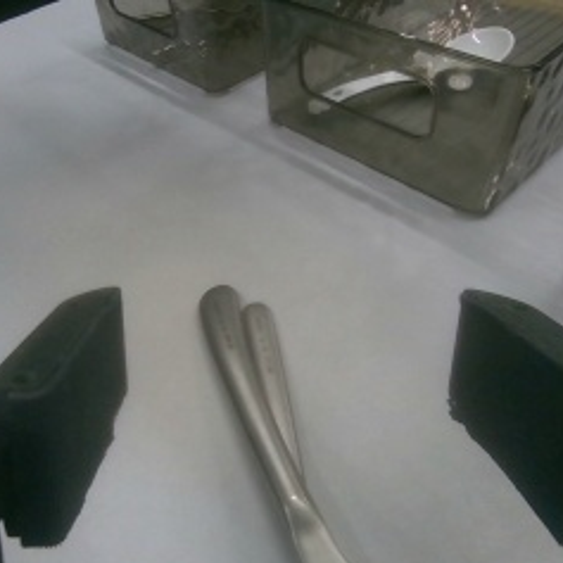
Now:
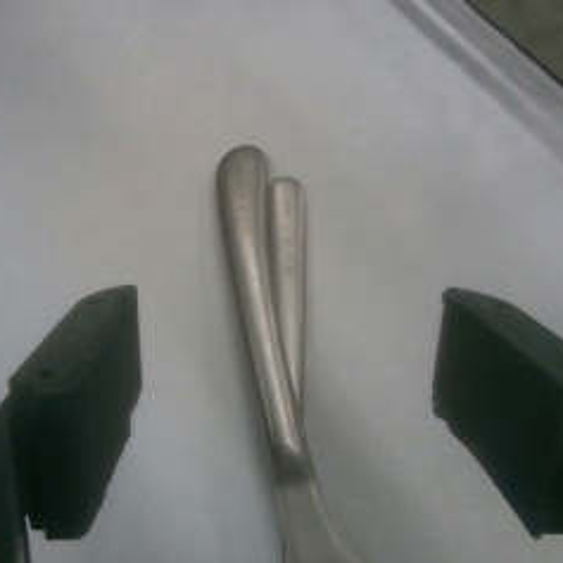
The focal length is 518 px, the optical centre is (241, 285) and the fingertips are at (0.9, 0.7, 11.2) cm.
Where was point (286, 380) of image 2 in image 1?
[285, 453]
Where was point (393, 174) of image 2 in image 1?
[337, 286]
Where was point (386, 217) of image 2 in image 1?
[339, 317]
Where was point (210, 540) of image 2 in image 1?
out of view
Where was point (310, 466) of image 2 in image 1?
[317, 516]
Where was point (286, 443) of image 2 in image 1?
[292, 499]
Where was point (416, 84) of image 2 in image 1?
[339, 222]
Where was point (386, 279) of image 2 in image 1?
[350, 362]
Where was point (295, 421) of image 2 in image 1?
[299, 484]
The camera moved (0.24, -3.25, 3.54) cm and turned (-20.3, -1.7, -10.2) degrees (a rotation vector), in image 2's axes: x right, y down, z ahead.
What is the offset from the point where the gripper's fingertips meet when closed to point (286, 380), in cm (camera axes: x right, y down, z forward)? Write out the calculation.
In image 1: (285, 453)
Lens distortion: small
Corrected for the turn = (285, 453) rotated by (20.3, 1.7, 10.2) degrees = (285, 271)
Shift in y = 271 - 380 = -109 px
Pixels from centre = 271 - 285 = -14 px
Depth = (focal length * move down - pixels from centre * move ahead) / shift = (518 * (-3.25) - (-14) * 3.54) / (-109) = (-1683.5 - (-49.56)) / (-109) = -1633.94 / (-109) = 15.0 cm
Right of the camera = (x - centre x) * depth / focal length = (286 - 241) * 15.0 / 518 = 1.3 cm
Down from the camera = (y - centre y) * depth / focal length = (380 - 285) * 15.0 / 518 = 2.8 cm
Offset = (right, down, depth) - fingertips = (1.3, 2.8, 15.0) - (0.9, 0.7, 11.2) = (0.4, 2.1, 3.8) cm
Would the fingertips close on that exact spot? no
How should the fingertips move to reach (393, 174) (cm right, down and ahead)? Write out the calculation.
In image 1: (337, 286)
Lens distortion: small
Corrected for the turn = (337, 286) rotated by (20.3, 1.7, 10.2) degrees = (375, 115)
Shift in y = 115 - 174 = -59 px
Pixels from centre = 115 - 285 = -170 px
Depth = (focal length * move down - pixels from centre * move ahead) / shift = (518 * (-3.25) - (-170) * 3.54) / (-59) = (-1683.5 - (-601.8)) / (-59) = -1081.7 / (-59) = 18.3 cm
Right of the camera = (x - centre x) * depth / focal length = (393 - 241) * 18.3 / 518 = 5.4 cm
Down from the camera = (y - centre y) * depth / focal length = (174 - 285) * 18.3 / 518 = -3.9 cm
Offset = (right, down, depth) - fingertips = (5.4, -3.9, 18.3) - (0.9, 0.7, 11.2) = (4.5, -4.6, 7.1) cm
Would the fingertips close on that exact spot? no
